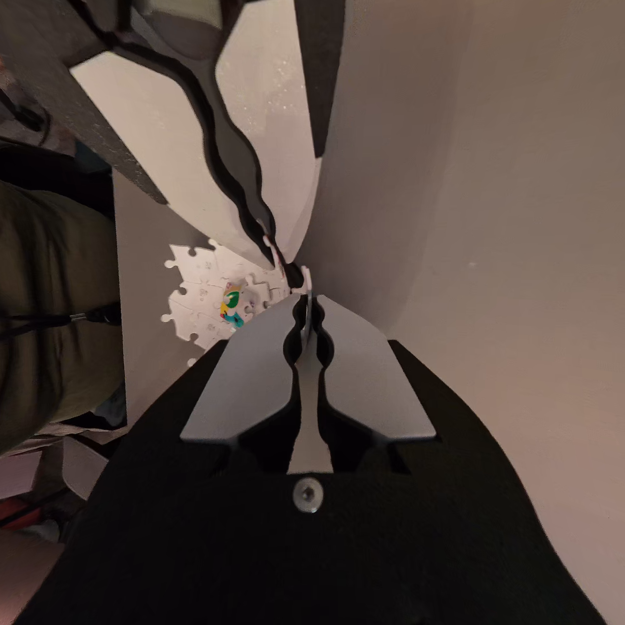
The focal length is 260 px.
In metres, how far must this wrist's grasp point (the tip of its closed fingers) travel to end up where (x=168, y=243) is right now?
0.156

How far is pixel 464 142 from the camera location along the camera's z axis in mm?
145

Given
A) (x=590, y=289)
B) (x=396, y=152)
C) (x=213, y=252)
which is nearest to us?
(x=590, y=289)

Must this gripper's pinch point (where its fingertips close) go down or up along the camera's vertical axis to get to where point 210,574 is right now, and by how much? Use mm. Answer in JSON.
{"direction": "down", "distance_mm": 48}

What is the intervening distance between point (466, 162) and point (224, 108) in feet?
0.428

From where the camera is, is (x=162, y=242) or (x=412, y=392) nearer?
(x=412, y=392)

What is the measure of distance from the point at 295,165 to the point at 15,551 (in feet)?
1.269

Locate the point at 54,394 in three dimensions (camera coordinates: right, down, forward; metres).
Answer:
(-0.321, 0.102, 0.326)

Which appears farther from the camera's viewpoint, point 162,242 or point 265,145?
point 162,242

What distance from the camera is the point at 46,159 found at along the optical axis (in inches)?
17.84

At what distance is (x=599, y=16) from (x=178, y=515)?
250mm

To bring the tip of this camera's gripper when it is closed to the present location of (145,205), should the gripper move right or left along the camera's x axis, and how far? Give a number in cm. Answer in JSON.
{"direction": "left", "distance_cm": 14.7}

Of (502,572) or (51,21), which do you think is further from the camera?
(51,21)

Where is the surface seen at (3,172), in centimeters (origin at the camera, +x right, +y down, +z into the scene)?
(-47.5, -21.6, 40.2)

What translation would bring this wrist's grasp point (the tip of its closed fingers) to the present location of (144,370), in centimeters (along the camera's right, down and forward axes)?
(-15.3, 6.0, 9.5)

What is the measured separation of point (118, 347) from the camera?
374 millimetres

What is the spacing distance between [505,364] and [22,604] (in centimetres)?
39.4

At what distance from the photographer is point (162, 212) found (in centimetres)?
22.7

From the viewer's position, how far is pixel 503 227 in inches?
5.52

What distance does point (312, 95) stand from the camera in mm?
84

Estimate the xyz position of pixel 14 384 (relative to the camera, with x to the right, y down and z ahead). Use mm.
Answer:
(-321, 78, 282)

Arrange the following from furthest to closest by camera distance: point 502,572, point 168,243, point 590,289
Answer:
point 168,243, point 590,289, point 502,572

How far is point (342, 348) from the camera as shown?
0.092m

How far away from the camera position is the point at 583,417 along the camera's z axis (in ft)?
0.428

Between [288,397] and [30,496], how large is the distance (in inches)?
93.54

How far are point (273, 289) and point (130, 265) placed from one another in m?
0.159

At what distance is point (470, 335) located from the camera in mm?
147
